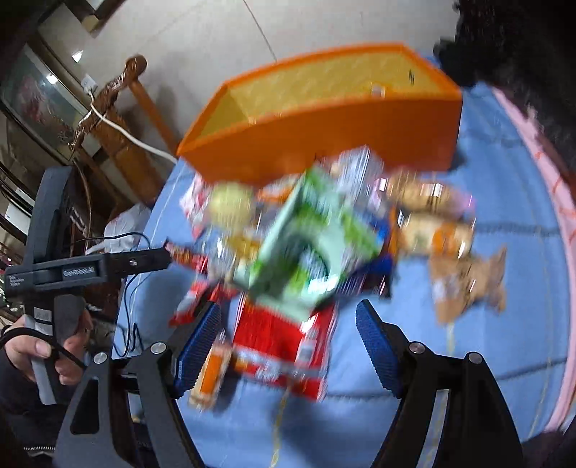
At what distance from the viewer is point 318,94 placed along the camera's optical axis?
0.341 metres

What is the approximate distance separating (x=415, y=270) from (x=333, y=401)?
5.87 inches

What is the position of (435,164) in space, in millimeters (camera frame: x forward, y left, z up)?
(213, -177, 97)

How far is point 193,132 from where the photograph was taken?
0.264 meters

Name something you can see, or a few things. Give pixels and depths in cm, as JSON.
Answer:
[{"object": "green-and-white packet", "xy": [310, 248], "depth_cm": 16.5}, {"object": "red packet", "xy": [281, 342], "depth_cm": 18.7}]

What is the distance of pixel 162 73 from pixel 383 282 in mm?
772

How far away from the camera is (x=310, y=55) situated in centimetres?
27.2

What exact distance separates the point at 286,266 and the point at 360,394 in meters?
0.138

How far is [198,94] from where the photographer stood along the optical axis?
53.0 cm

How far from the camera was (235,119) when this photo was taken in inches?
14.33

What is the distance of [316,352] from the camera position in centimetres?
17.8

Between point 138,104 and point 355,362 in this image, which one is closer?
point 355,362

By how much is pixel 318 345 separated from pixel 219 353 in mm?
102

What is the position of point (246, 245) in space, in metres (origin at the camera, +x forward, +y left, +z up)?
(0.200, 0.039, -0.001)

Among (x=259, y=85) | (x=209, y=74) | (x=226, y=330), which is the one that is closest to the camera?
(x=226, y=330)

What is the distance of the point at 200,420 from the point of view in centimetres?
18.7

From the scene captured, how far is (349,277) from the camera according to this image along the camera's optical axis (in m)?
0.181

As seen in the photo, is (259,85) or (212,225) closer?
(212,225)
